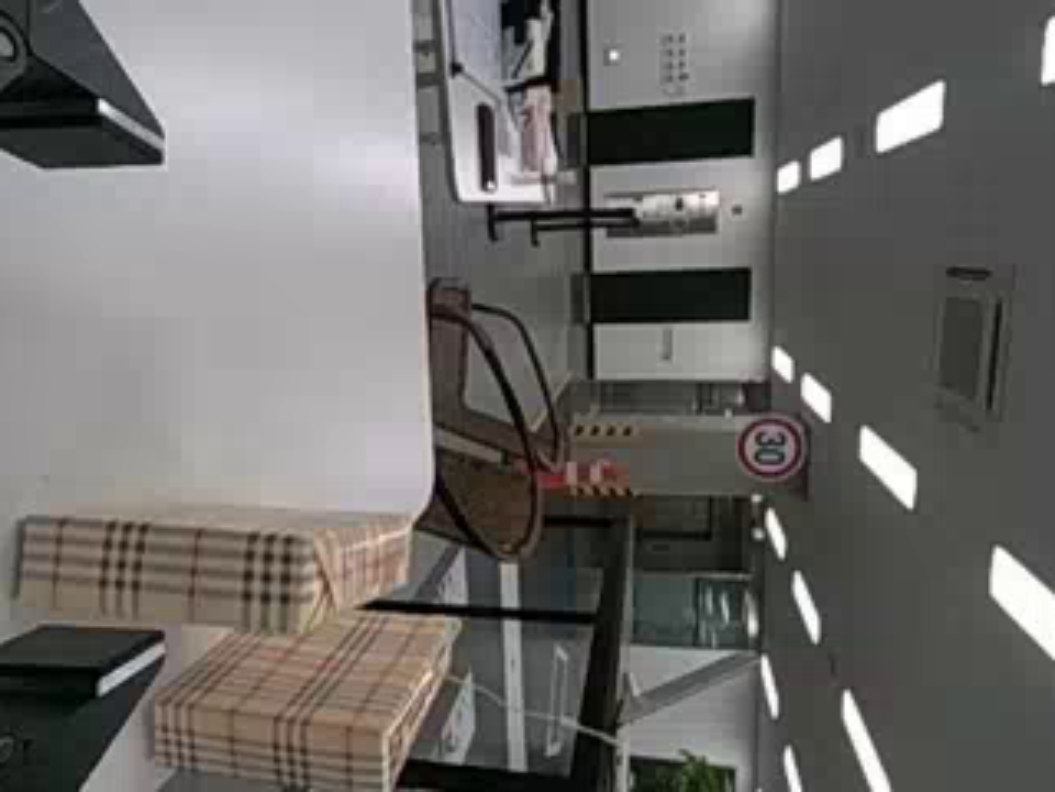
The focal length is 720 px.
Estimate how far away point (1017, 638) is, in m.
3.349
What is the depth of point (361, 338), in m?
0.541
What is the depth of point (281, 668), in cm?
32.3
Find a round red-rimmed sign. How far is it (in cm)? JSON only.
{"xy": [773, 437], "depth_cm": 471.5}
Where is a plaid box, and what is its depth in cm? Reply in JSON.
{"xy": [258, 569], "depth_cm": 21.5}
